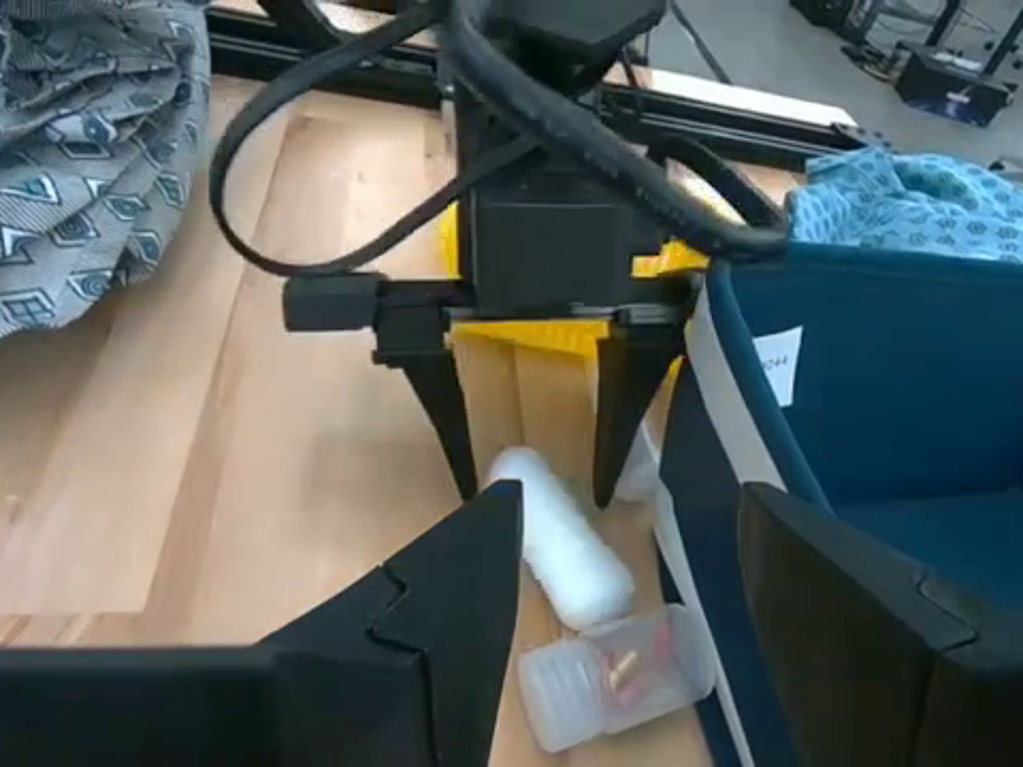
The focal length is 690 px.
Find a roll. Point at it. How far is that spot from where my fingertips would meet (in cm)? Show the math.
Where the fingertips would meet: pixel (646, 508), depth ≈ 10.9 cm
Roll: pixel (559, 559), depth ≈ 25.8 cm
Forward = object depth − fingertip depth = 25.8 − 10.9 = 14.9 cm
Right of the fingertips ≈ -1.8 cm
Down from the fingertips ≈ 4.4 cm
Straight-line distance = √(forward² + right² + down²) = √(14.9² + (-1.8)² + 4.4²) = 15.6 cm
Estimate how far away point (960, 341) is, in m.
0.285
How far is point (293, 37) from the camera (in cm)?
49.4
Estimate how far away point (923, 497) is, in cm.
35.3
